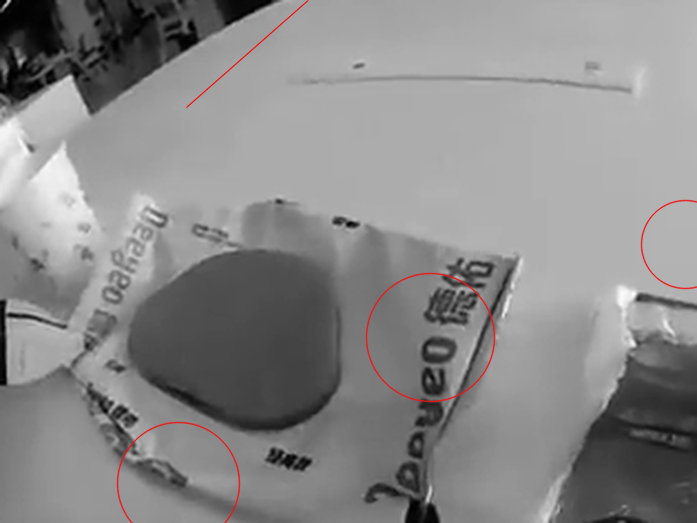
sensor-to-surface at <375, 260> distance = 175 mm
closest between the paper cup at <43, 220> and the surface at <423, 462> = The surface at <423, 462>
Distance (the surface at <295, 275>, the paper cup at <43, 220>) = 160 mm
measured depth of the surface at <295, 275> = 186 mm
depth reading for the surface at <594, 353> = 136 mm
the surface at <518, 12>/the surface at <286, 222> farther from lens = The surface at <518, 12>
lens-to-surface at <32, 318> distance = 190 mm
